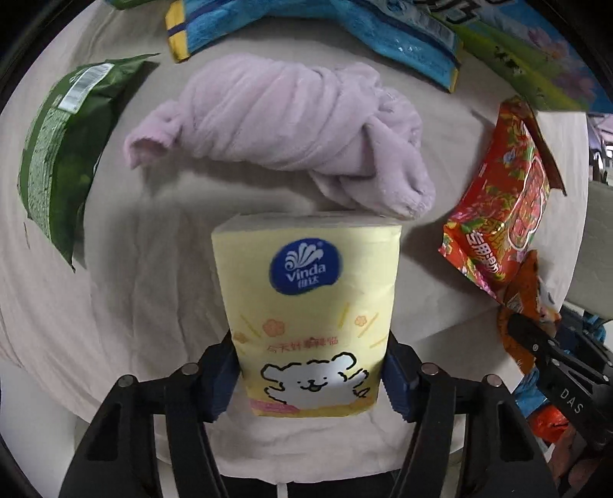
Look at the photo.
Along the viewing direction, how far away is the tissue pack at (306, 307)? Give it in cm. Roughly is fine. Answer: 7 cm
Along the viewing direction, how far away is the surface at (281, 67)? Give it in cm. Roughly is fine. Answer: 6 cm
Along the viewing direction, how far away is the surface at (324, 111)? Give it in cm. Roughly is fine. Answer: 7 cm
